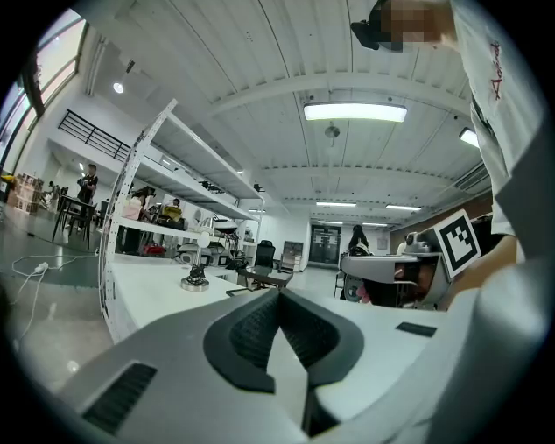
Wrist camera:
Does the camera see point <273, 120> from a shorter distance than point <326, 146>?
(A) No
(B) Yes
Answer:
(B) Yes
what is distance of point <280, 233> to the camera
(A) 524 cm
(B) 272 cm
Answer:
(A) 524 cm
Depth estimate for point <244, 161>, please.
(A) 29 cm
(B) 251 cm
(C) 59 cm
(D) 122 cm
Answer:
(B) 251 cm
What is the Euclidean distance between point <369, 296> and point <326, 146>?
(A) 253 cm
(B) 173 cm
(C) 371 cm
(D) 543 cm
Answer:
(A) 253 cm
